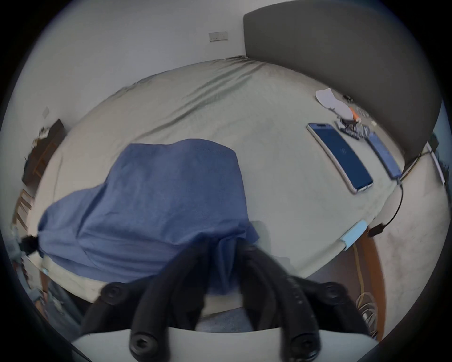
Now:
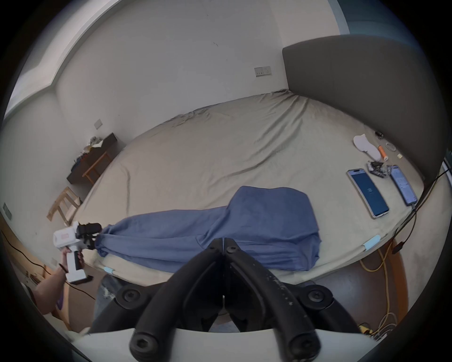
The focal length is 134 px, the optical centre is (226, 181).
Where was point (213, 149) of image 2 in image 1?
[136, 113]
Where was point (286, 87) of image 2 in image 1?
[243, 53]
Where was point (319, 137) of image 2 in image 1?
[269, 89]
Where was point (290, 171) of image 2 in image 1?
[218, 123]
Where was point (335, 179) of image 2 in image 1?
[289, 133]
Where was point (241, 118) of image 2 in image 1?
[181, 79]
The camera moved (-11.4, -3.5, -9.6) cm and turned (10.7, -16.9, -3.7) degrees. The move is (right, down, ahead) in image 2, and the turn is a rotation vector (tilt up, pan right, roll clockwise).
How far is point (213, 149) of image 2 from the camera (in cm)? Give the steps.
Match in image 1: (136, 113)
Lens distortion: too large to triangulate
Estimated depth ~ 53.3 cm
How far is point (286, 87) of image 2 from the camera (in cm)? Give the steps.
Match in image 1: (243, 53)
Lens distortion: too large to triangulate
Estimated depth ~ 113.5 cm
